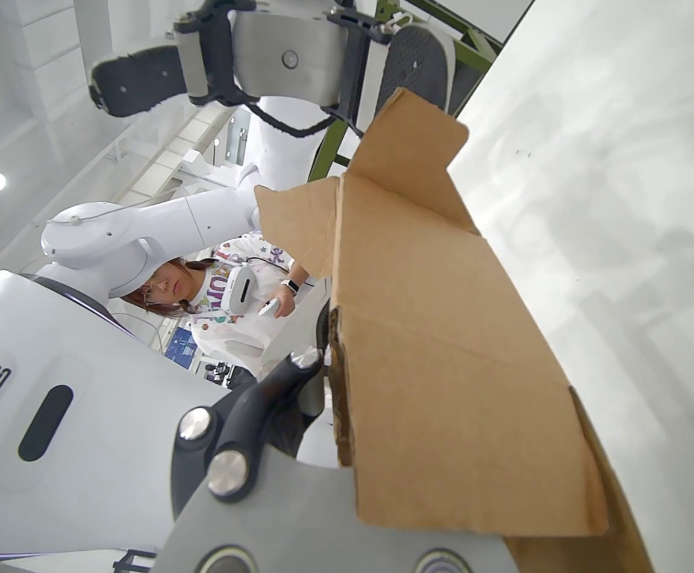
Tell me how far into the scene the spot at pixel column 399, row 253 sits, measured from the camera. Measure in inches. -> 3.7 in
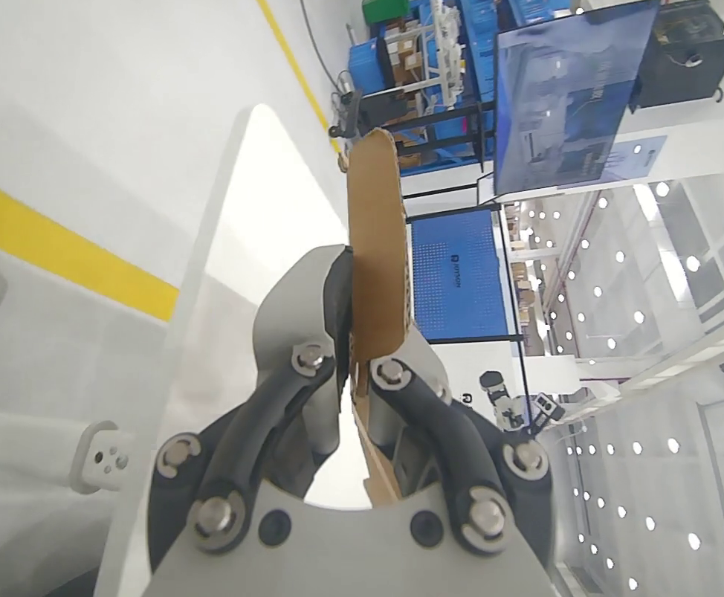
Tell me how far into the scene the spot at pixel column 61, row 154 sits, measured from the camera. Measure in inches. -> 26.7 in
